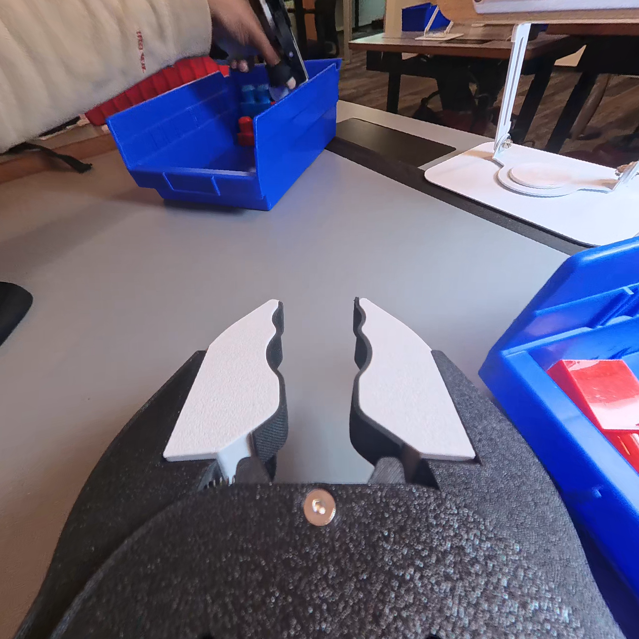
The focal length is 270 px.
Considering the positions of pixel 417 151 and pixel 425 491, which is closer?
pixel 425 491

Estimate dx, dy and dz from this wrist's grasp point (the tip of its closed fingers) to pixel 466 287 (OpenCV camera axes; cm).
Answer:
(12.9, -2.0, 9.0)

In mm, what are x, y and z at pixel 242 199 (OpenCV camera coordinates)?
(-96, -150, 336)

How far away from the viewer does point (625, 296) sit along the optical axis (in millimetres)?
122

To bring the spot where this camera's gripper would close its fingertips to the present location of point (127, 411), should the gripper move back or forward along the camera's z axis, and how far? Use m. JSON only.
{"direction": "forward", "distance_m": 0.048}

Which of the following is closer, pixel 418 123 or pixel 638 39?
pixel 418 123

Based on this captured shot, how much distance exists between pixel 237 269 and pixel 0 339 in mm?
219

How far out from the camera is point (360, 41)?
170.4cm

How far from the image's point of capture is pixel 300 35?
103.79 inches

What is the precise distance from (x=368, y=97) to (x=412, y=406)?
4226 millimetres

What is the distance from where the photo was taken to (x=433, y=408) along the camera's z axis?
2.86 inches

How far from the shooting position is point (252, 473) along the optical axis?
2.28 inches

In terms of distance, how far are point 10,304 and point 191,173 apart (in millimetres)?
227

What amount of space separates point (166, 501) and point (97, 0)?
1.344 feet

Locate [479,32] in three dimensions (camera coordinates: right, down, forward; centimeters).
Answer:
(85.5, -153.8, 143.6)

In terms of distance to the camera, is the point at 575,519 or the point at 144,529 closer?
the point at 144,529

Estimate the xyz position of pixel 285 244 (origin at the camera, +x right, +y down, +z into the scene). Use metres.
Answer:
(-0.038, -0.085, 0.302)

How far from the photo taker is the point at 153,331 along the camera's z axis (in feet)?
0.782

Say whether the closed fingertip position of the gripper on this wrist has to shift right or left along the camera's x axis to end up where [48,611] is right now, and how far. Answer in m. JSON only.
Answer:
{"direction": "left", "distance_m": 0.041}

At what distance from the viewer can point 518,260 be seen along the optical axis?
0.248m

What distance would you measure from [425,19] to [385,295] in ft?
7.864

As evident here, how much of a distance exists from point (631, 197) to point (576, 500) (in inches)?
13.63

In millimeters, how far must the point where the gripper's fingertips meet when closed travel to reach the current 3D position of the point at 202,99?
494

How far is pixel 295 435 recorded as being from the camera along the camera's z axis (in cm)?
17.1

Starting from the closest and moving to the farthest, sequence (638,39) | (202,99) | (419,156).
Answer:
1. (419,156)
2. (202,99)
3. (638,39)

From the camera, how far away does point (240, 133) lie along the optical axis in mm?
490

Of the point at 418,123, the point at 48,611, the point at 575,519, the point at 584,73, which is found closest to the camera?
the point at 48,611
